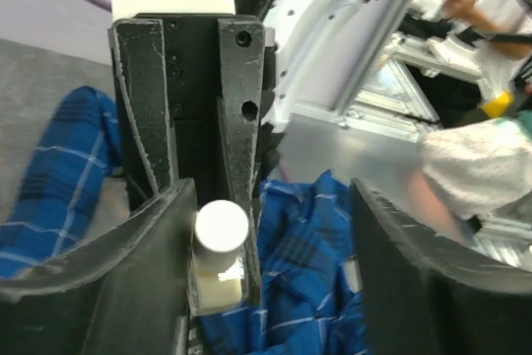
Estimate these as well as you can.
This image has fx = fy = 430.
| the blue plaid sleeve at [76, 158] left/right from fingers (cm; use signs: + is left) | 24.3 |
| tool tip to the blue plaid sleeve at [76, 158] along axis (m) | 0.225 |
